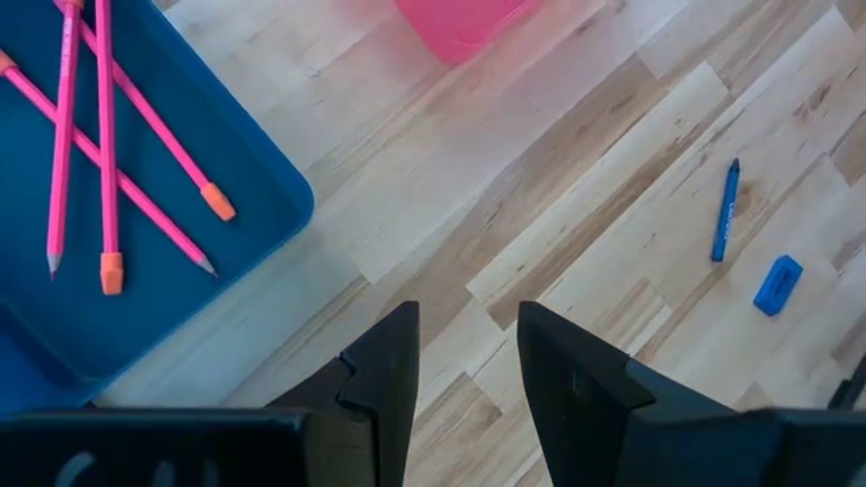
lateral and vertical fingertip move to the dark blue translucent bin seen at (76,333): Left: 228 millimetres, down: 83 millimetres
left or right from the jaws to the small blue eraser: Right
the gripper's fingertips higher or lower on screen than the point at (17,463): Higher
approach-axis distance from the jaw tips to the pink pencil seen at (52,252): 137 millimetres
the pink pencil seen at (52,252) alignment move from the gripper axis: Left: 233 millimetres, down: 33 millimetres
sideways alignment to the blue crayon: Right: 228 millimetres
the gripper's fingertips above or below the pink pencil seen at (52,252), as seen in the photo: Below
